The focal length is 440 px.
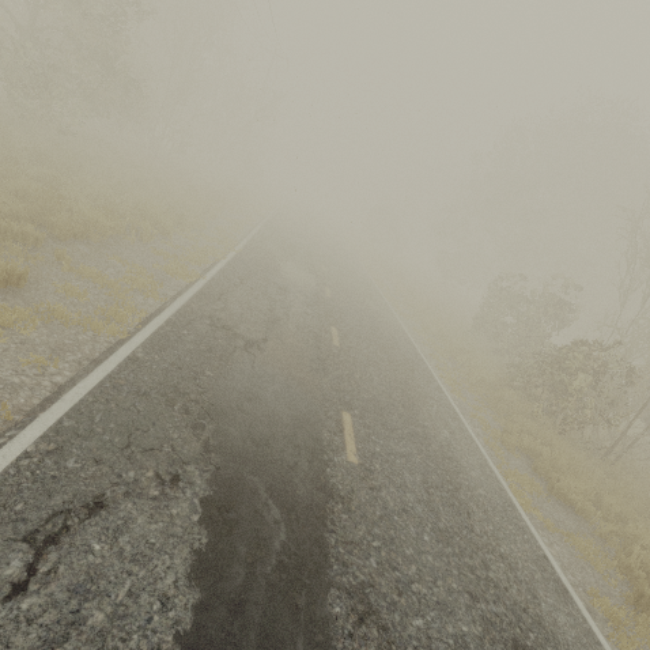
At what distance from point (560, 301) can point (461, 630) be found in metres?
18.0

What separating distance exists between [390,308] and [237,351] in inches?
536

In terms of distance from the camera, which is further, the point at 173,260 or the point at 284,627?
the point at 173,260

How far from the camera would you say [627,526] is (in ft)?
28.7

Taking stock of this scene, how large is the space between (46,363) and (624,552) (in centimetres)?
1067

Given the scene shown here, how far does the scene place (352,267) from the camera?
27.0m

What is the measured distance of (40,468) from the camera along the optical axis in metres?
3.86

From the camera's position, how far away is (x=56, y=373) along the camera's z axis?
5414 millimetres

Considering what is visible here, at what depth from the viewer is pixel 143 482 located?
4.18 metres

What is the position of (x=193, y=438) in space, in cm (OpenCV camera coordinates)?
(-158, 137, 513)

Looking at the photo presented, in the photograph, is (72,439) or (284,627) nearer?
(284,627)

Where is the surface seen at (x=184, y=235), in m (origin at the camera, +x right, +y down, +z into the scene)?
(-4.64, -2.87, 14.78)

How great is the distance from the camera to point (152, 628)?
9.64 feet

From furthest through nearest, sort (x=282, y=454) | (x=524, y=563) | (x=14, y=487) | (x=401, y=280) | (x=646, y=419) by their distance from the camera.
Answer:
(x=401, y=280)
(x=646, y=419)
(x=524, y=563)
(x=282, y=454)
(x=14, y=487)

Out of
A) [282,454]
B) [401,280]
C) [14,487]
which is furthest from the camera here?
[401,280]

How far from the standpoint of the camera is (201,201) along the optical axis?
65.5 ft

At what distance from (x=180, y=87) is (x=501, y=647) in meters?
30.6

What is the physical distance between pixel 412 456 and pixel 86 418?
503cm

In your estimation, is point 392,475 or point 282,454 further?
point 392,475

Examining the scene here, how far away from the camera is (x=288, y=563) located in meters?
3.98

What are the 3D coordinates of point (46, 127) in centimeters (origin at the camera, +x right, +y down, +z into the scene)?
(-1157, -813, 1921)
